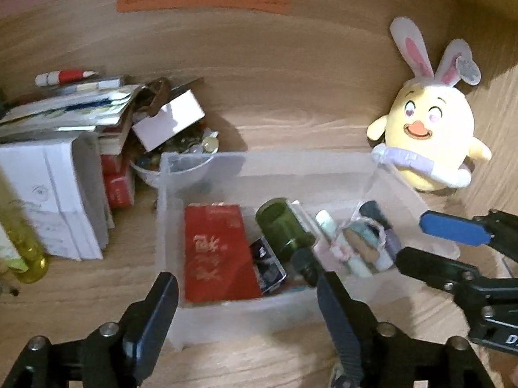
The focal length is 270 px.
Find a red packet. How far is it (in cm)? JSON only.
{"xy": [218, 270], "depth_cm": 20.3}
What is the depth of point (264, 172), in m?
0.28
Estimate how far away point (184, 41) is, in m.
0.27
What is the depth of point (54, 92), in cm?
23.4
